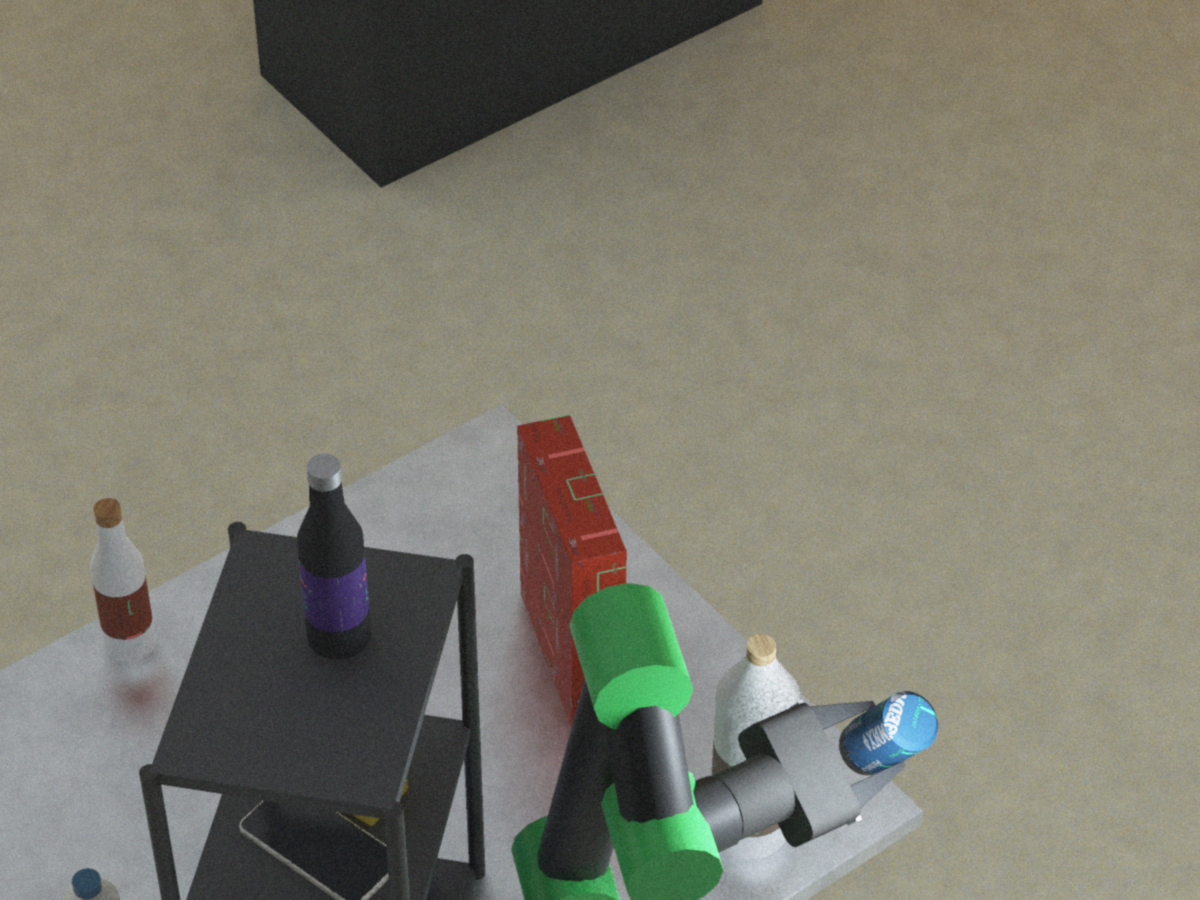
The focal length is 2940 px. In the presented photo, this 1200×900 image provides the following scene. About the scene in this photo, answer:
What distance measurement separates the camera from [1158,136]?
16.894ft

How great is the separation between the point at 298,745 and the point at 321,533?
0.20m

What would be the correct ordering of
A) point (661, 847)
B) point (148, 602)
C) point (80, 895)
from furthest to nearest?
1. point (148, 602)
2. point (80, 895)
3. point (661, 847)

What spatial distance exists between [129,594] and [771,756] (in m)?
0.83

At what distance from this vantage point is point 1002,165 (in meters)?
5.09

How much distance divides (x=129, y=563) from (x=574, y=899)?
683 millimetres

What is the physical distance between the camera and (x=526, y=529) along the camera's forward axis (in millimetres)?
3337

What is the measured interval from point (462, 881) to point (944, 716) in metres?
1.27

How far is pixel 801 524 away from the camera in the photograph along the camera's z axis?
451.3 centimetres

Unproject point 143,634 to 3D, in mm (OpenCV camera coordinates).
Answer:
(-523, 212, 3370)

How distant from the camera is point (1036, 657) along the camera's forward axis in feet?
14.22

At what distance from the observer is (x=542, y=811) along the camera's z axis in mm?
3248

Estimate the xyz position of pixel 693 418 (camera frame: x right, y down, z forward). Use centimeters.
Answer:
(14.8, -5.0, 466.7)

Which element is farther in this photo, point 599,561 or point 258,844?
point 599,561

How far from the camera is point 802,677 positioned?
14.122 ft

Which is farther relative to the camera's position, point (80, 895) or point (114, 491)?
point (114, 491)

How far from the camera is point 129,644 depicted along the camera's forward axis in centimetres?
336.9
